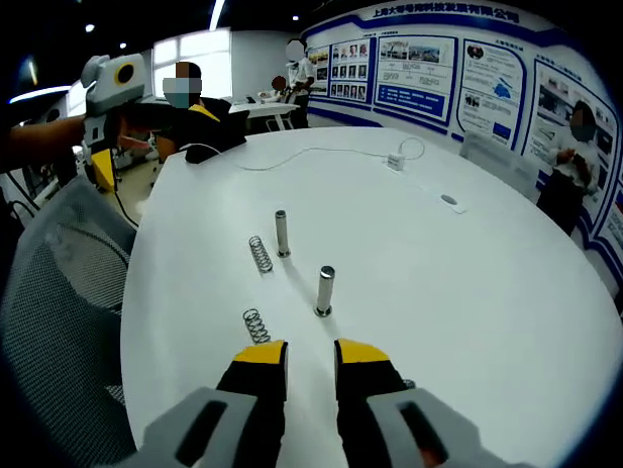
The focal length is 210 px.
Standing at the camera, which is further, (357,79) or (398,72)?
(357,79)

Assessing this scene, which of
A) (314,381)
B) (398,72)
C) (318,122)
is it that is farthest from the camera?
(318,122)

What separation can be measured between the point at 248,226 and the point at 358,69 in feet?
10.635

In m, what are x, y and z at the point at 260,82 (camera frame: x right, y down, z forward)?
(-1.063, -3.148, 3.515)

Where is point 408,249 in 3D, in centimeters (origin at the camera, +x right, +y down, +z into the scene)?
(13.0, 2.0, 26.5)

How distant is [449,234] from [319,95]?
162.11 inches

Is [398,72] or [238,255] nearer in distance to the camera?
[238,255]

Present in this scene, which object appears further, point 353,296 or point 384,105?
point 384,105

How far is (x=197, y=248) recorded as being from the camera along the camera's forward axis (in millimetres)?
257

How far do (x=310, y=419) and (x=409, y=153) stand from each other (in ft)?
2.518

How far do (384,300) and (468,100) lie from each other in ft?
7.337

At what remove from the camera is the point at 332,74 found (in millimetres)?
2880

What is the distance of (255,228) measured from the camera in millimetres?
293

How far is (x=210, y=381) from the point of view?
0.131m

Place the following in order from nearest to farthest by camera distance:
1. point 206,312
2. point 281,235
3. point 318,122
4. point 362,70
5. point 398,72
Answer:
point 206,312, point 281,235, point 398,72, point 362,70, point 318,122

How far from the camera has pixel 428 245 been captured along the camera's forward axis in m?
0.273

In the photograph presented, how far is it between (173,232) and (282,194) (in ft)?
0.646

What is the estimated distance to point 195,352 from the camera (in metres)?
0.150

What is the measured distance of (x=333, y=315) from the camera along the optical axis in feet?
0.624

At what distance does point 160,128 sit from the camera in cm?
19.2

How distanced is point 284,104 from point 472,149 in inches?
80.08

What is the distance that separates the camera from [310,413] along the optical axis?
11.8 cm

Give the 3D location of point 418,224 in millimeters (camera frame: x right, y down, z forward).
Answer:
(172, -16, 312)
